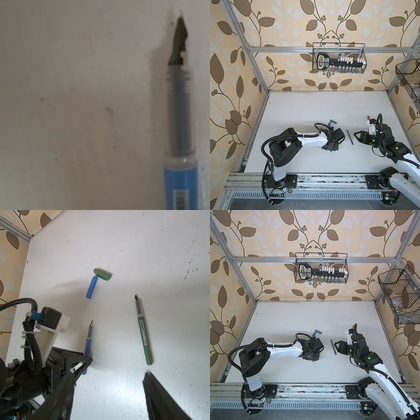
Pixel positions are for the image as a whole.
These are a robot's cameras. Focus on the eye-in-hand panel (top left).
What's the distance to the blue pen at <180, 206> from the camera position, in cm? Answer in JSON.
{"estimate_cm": 7.9}
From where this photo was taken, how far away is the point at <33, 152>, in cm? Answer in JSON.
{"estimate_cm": 9.3}
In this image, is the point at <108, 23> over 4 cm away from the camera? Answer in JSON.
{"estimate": true}
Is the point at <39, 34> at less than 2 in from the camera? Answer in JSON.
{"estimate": false}
